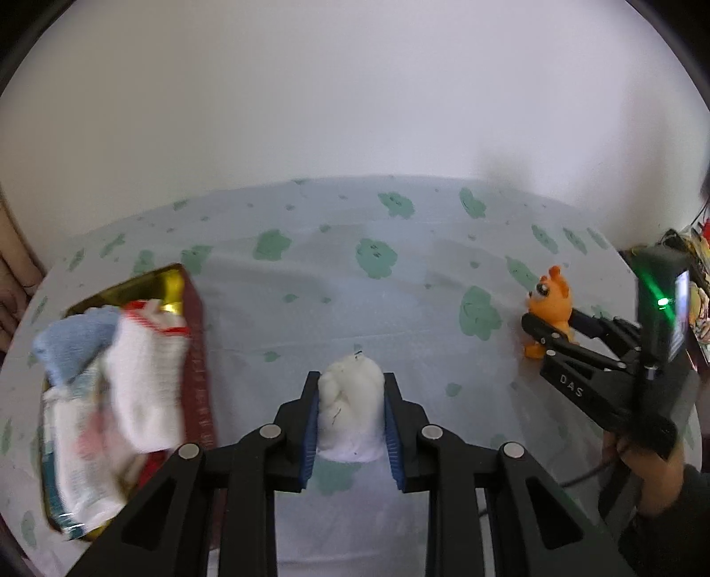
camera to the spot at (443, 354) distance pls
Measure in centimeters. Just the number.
21.3
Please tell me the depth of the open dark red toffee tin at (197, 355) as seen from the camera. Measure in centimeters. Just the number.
18.9
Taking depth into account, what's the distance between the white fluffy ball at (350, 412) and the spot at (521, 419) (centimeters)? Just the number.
15.9
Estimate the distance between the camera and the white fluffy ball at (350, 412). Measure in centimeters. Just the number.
10.0
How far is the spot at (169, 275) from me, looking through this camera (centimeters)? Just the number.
21.5
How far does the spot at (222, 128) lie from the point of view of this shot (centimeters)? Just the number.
31.0
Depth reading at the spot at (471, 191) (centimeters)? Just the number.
38.7
